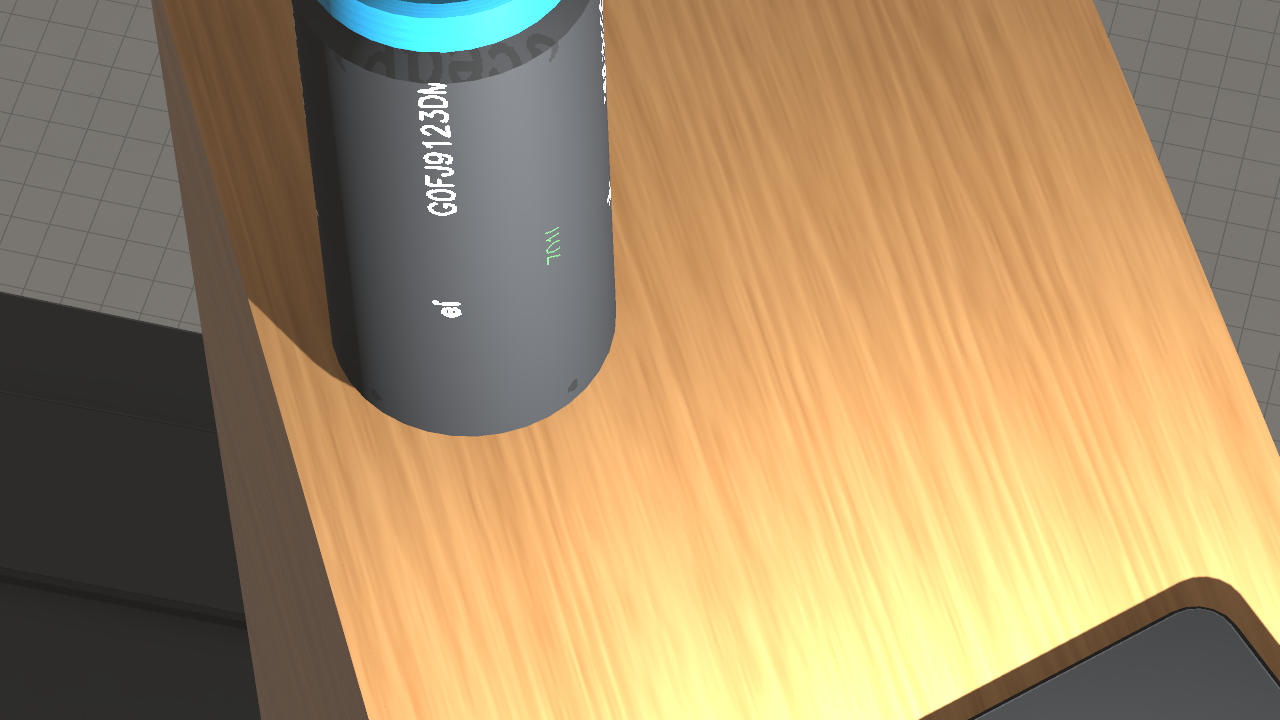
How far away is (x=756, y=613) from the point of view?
1190 mm

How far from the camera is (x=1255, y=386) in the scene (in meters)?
2.62

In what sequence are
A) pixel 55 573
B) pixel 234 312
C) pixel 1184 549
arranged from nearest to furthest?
pixel 1184 549, pixel 234 312, pixel 55 573

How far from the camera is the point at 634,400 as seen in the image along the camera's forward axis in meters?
1.22

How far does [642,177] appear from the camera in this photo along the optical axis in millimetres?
1256

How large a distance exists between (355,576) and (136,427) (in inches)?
26.57

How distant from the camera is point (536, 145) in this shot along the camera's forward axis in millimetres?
1132

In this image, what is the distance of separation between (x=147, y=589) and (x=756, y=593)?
662 millimetres

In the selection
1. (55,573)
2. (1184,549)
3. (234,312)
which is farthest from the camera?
(55,573)

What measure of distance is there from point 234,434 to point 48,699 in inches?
16.74

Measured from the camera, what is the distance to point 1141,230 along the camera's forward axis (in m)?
1.25

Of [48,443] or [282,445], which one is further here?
[48,443]

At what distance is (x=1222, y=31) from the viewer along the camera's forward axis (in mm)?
2741

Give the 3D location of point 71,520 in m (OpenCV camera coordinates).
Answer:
(-0.189, 0.053, 1.843)

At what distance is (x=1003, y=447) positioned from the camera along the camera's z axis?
121.3 centimetres

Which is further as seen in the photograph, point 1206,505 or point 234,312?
point 234,312

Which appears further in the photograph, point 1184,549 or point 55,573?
point 55,573

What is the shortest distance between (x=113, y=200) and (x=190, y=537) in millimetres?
877

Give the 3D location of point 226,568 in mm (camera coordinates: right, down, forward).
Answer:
(-137, 69, 1831)

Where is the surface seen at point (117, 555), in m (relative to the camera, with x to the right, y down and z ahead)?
(-0.173, 0.065, 1.835)

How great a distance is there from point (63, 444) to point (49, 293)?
2.673ft

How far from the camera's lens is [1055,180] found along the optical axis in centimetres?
125.3
